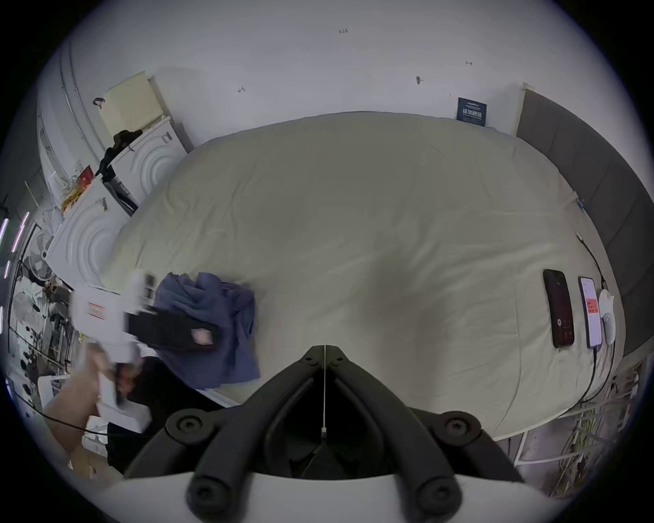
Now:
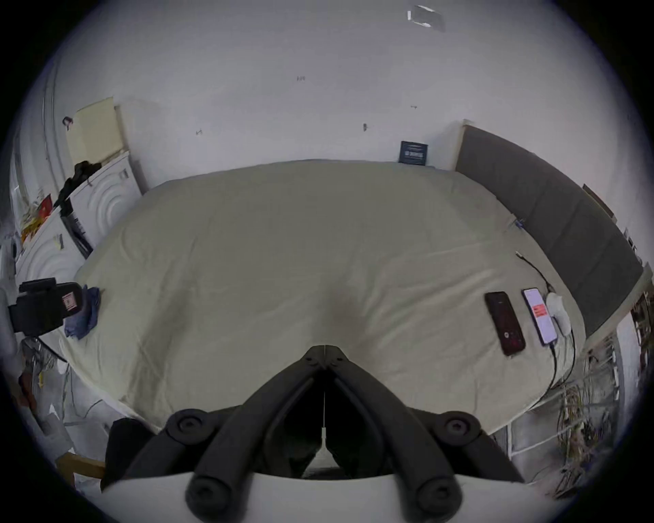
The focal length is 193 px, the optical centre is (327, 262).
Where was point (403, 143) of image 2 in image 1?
[460, 100]
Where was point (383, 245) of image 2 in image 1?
[439, 196]
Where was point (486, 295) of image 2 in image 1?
[545, 272]
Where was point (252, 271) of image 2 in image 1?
[294, 213]
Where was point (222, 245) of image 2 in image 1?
[264, 190]
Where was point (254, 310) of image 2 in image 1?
[292, 253]
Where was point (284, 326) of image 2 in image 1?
[323, 272]
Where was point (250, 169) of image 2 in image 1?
[296, 122]
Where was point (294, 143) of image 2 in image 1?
[342, 95]
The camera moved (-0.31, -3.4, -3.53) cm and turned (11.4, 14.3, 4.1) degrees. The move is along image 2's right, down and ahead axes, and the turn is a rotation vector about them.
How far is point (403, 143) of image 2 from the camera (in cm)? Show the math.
In image 1: (460, 100)
Lens distortion: too large to triangulate
Estimated depth ≈ 93.8 cm
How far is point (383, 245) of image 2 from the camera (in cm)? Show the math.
In image 1: (439, 196)
Lens distortion: too large to triangulate
Estimated depth ≈ 44.8 cm
